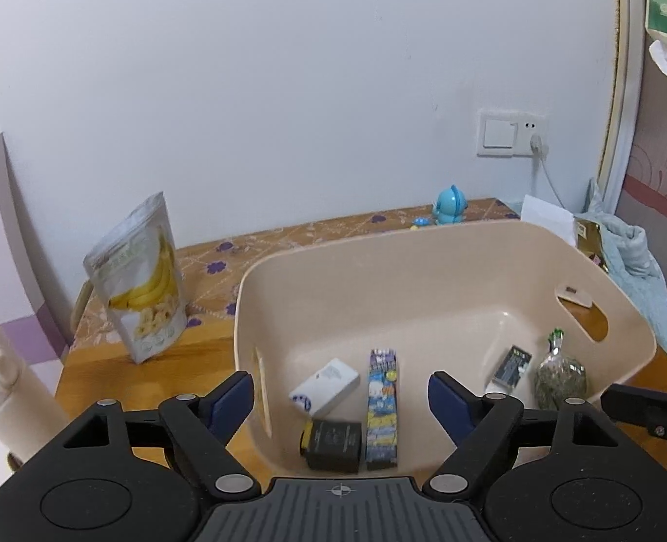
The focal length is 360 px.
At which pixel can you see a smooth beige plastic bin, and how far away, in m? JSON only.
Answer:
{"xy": [441, 264], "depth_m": 0.342}

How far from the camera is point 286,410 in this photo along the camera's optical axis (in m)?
0.29

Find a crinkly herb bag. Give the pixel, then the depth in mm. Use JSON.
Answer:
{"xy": [559, 384], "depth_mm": 275}

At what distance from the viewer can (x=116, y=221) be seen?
505mm

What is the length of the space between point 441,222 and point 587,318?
268 millimetres

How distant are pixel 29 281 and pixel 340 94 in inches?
22.34

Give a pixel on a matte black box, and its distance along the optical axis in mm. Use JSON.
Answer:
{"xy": [333, 444], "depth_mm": 245}

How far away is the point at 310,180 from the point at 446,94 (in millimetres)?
266

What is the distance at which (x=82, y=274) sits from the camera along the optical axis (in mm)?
531

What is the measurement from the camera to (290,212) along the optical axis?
22.85 inches

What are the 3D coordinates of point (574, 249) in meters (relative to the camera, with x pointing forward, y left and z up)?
(0.285, -0.224, 0.023)

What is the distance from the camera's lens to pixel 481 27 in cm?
46.5

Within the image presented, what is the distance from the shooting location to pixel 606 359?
243 mm

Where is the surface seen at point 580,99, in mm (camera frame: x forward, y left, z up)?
(573, -515, 371)

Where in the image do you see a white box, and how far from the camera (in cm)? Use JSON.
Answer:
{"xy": [324, 392], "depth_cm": 30.3}

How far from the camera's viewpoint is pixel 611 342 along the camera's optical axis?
239 mm

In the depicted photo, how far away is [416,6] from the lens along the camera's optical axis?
431mm

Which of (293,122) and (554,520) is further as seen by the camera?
(293,122)

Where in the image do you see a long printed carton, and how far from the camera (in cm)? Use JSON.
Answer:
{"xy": [382, 406], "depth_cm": 27.7}

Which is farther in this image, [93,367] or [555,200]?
[555,200]

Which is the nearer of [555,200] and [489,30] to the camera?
[489,30]

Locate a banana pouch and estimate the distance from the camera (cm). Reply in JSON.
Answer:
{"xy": [141, 278], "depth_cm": 33.3}

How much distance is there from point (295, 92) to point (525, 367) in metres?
0.46
